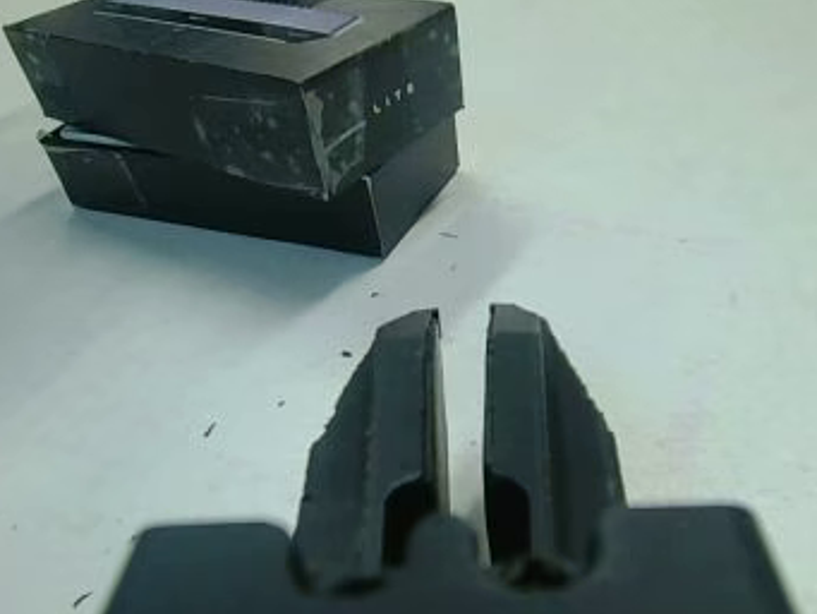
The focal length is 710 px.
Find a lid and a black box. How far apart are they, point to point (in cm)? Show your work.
Lid: at (240, 61), depth ≈ 15.7 cm
Black box: at (276, 197), depth ≈ 18.0 cm
Gap in the image plane ≈ 2.5 cm
Depth gap = 18.0 - 15.7 = 2.3 cm
Straight-line distance = √(gap in the image plane² + depth gap²) = √(2.5² + 2.3²) = 3.4 cm
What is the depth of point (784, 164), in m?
0.193
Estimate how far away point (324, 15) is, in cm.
17.7
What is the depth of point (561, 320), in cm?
15.5
